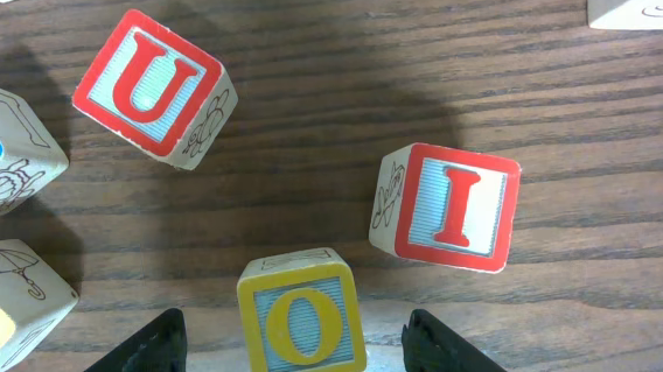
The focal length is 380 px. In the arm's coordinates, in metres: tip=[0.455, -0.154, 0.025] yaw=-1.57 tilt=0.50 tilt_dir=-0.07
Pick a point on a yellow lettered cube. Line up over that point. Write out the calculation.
Yellow lettered cube: pixel (295, 285)
Going straight down, the gripper lands at: (288, 331)
Gap right in the picture ≈ 0.001 m
Gap up in the picture ≈ 0.012 m
Picture right, in the arm's axes = (cos(yaw), sin(yaw)) = (cos(-1.57), sin(-1.57)) = (0.001, -1.000)
Picture up, in the arm's axes = (-sin(yaw), cos(yaw)) = (1.000, 0.001)
Move = gap right * picture right + gap up * picture up = 0.001 * (0.001, -1.000) + 0.012 * (1.000, 0.001) = (0.012, -0.001) m
New position = tip + move = (0.455, -0.154) + (0.012, -0.001) = (0.467, -0.155) m
Length of the move = sqrt(0.012^2 + (-0.001)^2) = 0.012 m
Lined up before moving (within 0.02 m)? 0.012 < 0.02, so yes
